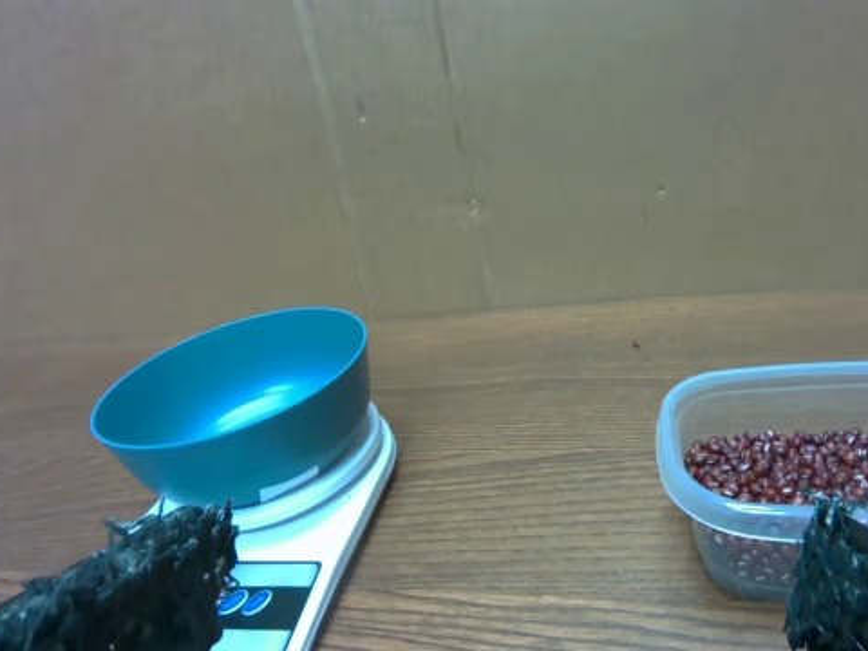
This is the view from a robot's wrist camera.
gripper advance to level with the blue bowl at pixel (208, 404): 29.2 cm
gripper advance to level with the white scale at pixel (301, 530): 18.8 cm
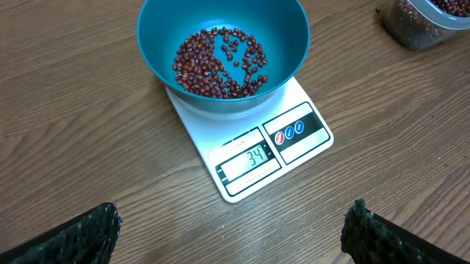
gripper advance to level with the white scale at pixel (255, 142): 17.1 cm
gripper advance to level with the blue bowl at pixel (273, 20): 23.8 cm
